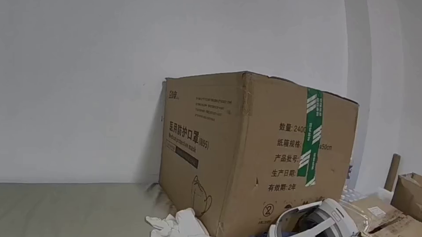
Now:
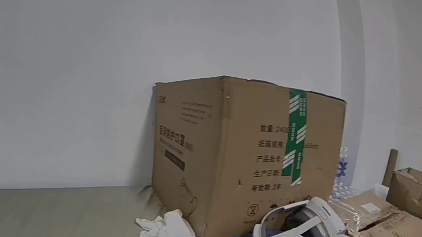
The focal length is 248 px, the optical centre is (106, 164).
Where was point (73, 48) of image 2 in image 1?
[82, 39]
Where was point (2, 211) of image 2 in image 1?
[5, 206]
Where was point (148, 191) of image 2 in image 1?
[155, 189]
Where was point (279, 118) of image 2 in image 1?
[297, 117]
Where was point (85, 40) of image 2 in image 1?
[95, 31]
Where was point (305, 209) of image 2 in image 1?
[318, 210]
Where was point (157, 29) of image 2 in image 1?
[169, 23]
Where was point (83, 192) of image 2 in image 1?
[89, 188]
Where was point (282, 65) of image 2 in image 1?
[291, 66]
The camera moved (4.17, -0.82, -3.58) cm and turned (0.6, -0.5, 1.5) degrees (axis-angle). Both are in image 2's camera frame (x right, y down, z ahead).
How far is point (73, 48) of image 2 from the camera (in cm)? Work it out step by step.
Same point in image 1: (82, 39)
Lens distortion: too large to triangulate
Estimated depth ≈ 103.4 cm
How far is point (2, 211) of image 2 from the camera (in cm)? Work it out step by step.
Same point in image 1: (5, 206)
Lens distortion: too large to triangulate
Estimated depth ≈ 91.6 cm
